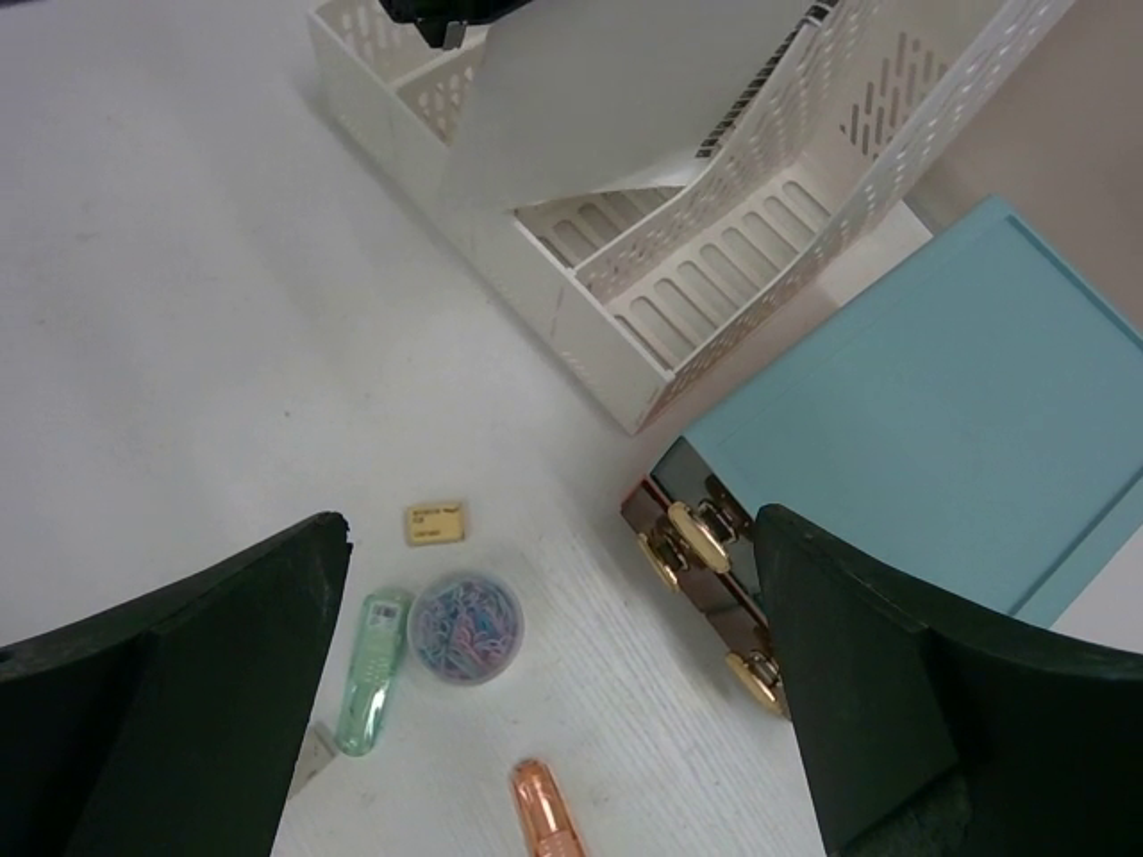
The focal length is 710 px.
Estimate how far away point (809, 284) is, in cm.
51.6
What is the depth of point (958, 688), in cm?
7.1
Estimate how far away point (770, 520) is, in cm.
13.9
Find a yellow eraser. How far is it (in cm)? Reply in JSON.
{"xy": [431, 522], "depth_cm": 41.4}
